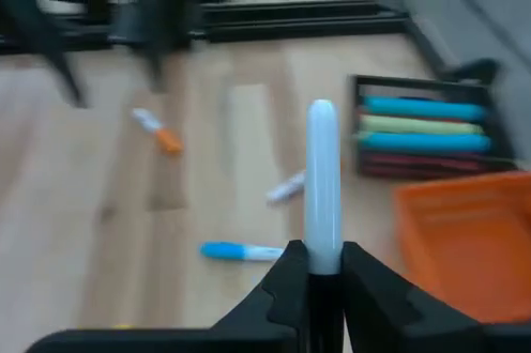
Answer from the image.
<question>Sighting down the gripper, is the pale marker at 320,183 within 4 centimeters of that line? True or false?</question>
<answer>true</answer>
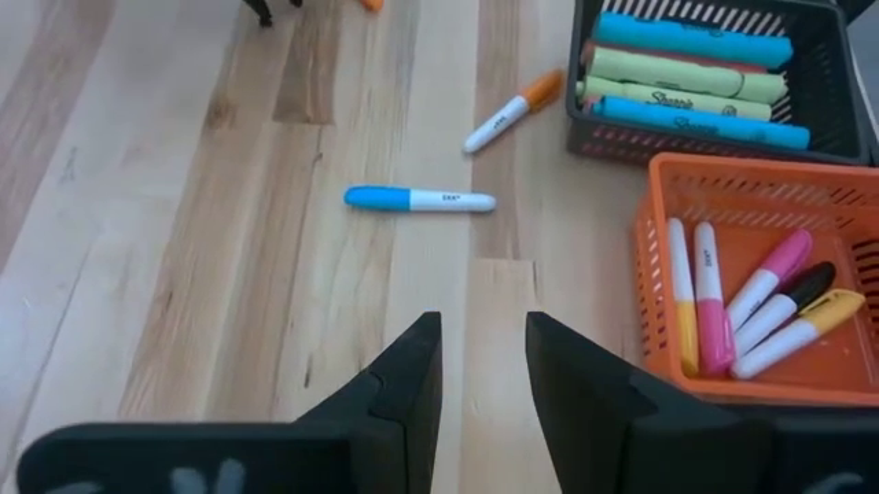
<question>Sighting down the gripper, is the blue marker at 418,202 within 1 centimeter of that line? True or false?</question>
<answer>false</answer>
